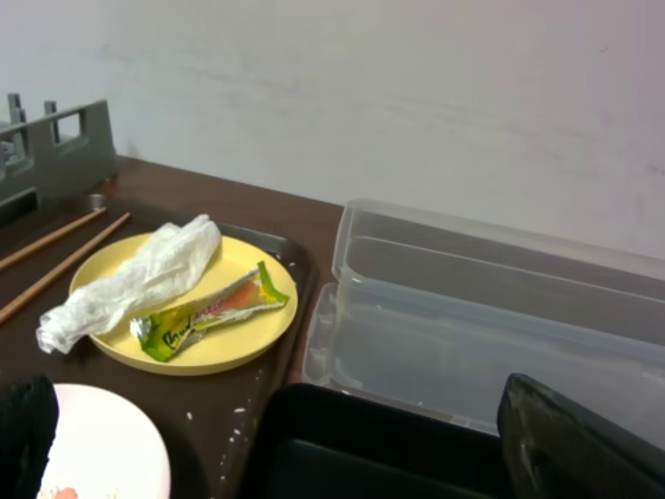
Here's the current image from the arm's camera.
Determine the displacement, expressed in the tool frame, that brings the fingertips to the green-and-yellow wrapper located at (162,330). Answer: left by 8.2 centimeters; down by 12.3 centimeters; forward by 20.5 centimeters
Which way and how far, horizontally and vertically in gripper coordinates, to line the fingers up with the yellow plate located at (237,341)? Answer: left by 2.8 centimeters; down by 14.2 centimeters
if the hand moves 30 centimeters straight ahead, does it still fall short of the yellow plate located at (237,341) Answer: no
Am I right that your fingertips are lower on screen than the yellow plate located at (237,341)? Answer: yes
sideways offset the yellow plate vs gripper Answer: left by 2.8 centimeters
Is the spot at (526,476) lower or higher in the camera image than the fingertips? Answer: lower
